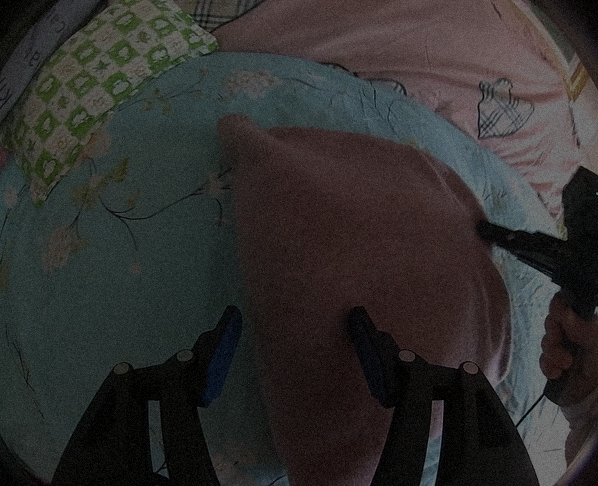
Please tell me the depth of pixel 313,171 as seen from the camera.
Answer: 16 centimetres
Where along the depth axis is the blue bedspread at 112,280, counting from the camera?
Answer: 15 centimetres
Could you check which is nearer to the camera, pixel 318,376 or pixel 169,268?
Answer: pixel 318,376
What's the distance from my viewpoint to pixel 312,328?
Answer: 12 centimetres
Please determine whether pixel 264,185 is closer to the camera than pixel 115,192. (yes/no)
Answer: yes
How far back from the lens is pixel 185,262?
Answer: 17 centimetres
